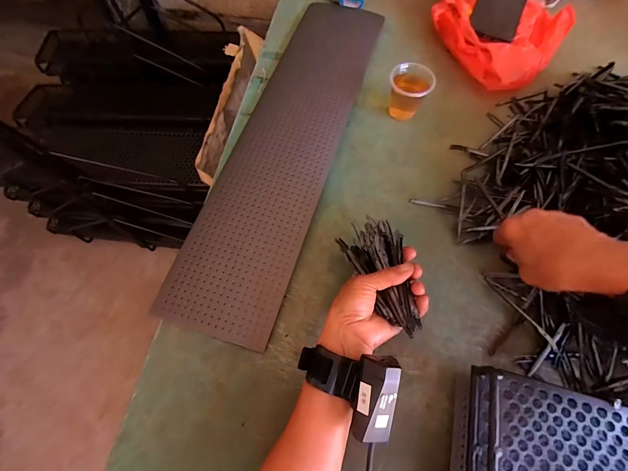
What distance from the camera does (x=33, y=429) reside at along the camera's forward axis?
813mm

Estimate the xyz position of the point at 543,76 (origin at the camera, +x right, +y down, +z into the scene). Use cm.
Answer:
(39.3, -27.3, 55.5)

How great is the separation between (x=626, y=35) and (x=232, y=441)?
0.886 metres

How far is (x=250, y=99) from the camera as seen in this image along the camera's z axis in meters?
0.526

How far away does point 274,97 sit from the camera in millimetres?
519

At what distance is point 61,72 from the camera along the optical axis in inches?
39.95

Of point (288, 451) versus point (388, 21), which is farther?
point (388, 21)

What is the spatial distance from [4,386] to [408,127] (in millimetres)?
1153

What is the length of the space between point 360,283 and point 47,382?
1003 mm

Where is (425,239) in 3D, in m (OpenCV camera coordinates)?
(0.148, 0.006, 0.435)

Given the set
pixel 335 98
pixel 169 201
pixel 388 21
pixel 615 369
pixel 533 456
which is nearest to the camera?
pixel 533 456

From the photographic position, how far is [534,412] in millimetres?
282

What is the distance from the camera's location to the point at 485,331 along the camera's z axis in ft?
1.259

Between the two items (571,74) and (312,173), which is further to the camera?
(571,74)

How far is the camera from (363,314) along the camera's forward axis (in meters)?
0.330

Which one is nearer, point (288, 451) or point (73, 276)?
point (288, 451)

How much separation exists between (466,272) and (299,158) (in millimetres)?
267

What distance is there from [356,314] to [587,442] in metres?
0.211

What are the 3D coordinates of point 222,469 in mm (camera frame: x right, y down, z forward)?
(-90, 231, 327)

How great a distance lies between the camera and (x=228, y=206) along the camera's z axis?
0.431 meters

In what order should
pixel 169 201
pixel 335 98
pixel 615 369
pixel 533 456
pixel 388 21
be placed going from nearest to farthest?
1. pixel 533 456
2. pixel 615 369
3. pixel 335 98
4. pixel 388 21
5. pixel 169 201

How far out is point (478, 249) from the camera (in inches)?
16.62

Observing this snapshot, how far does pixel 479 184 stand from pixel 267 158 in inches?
11.65
